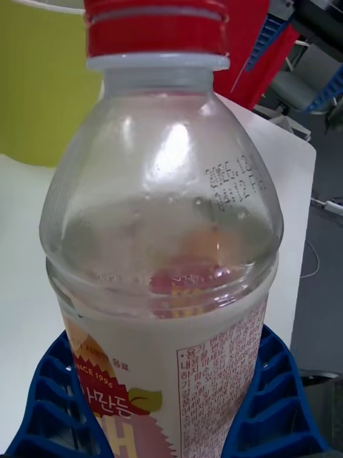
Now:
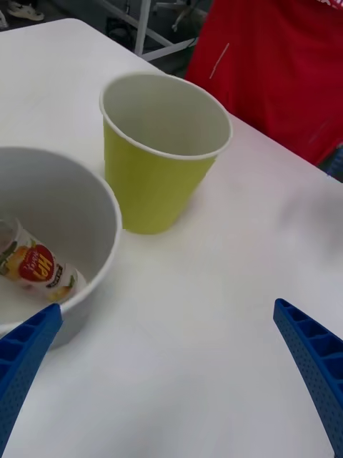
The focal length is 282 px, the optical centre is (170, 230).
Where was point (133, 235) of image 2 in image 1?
[26, 167]
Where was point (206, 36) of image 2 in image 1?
out of view
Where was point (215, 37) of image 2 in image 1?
out of view
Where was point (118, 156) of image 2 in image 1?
out of view
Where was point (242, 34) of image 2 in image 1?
out of view
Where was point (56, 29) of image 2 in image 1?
out of view
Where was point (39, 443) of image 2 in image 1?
out of view
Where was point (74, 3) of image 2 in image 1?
out of view
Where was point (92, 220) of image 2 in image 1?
out of view
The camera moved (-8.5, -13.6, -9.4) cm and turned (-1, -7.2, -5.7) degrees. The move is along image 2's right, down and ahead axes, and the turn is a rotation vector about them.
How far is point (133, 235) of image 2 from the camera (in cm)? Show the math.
In image 1: (26, 167)
Lens distortion: small
With the camera's turn undone = (26, 167) rotated by (1, 7.2, 5.7) degrees = (74, 154)
Parallax in y = 154 - 235 = -81 px
Pixels from centre = 154 - 230 = -76 px
Depth = (focal length * move down - pixels from centre * move ahead) / parallax = (282 * (-13.6) - (-76) * (-9.4)) / (-81) = (-3835.2 - 714.4) / (-81) = -4549.6 / (-81) = 56.2 cm
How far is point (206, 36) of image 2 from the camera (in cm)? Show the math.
In image 1: out of view, so can't triangulate
Depth ~ 86.5 cm
